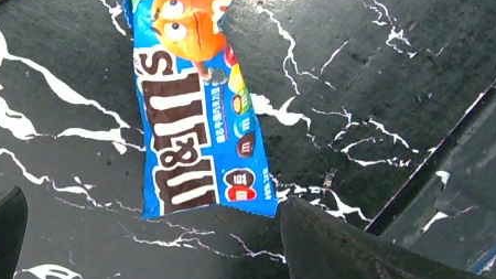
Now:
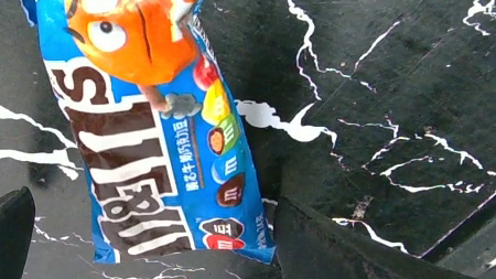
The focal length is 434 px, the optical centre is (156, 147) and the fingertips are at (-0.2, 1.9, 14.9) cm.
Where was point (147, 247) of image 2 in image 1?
[184, 198]
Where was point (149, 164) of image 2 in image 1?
[193, 121]
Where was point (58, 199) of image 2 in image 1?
[108, 169]
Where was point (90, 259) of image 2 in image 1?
[127, 223]
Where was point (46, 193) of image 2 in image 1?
[99, 165]
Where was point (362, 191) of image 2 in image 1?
[329, 164]
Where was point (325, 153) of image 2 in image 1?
[303, 134]
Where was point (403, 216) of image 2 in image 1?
[359, 185]
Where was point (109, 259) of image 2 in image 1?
[155, 212]
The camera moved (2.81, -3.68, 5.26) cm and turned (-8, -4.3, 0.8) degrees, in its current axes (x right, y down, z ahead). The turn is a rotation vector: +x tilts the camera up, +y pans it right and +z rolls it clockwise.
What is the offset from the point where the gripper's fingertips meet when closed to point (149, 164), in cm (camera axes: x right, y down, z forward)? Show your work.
In image 1: (193, 121)
Lens distortion: small
Without the rotation = (193, 121) rotated by (8, 4.3, -0.8) degrees = (226, 58)
Shift in y = 58 - 164 = -106 px
Pixels from centre = 58 - 147 = -89 px
Depth = (focal length × move down - pixels from centre × move ahead) / shift = (434 × (-3.68) - (-89) × 5.26) / (-106) = (-1597.12 - (-468.14)) / (-106) = -1128.98 / (-106) = 10.7 cm
Right of the camera = (x - centre x) × depth / focal length = (149 - 156) × 10.7 / 434 = -0.2 cm
Down from the camera = (y - centre y) × depth / focal length = (164 - 147) × 10.7 / 434 = 0.4 cm
Offset = (right, down, depth) - fingertips = (-0.2, 0.4, 10.7) - (-0.2, 1.9, 14.9) = (0.0, -1.5, -4.2) cm
Would the fingertips close on that exact spot? no
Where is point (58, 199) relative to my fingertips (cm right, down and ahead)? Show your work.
In image 1: (108, 169)
Lens distortion: small
Without the rotation = (108, 169) rotated by (8, 4.3, -0.8) degrees = (141, 109)
Shift in y = 109 - 199 = -90 px
Pixels from centre = 109 - 147 = -38 px
Depth = (focal length × move down - pixels from centre × move ahead) / shift = (434 × (-3.68) - (-38) × 5.26) / (-90) = (-1597.12 - (-199.88)) / (-90) = -1397.24 / (-90) = 15.5 cm
Right of the camera = (x - centre x) × depth / focal length = (58 - 156) × 15.5 / 434 = -3.5 cm
Down from the camera = (y - centre y) × depth / focal length = (199 - 147) × 15.5 / 434 = 1.9 cm
Offset = (right, down, depth) - fingertips = (-3.5, 1.9, 15.5) - (-0.2, 1.9, 14.9) = (-3.3, 0.0, 0.6) cm
Would the fingertips close on that exact spot? maybe
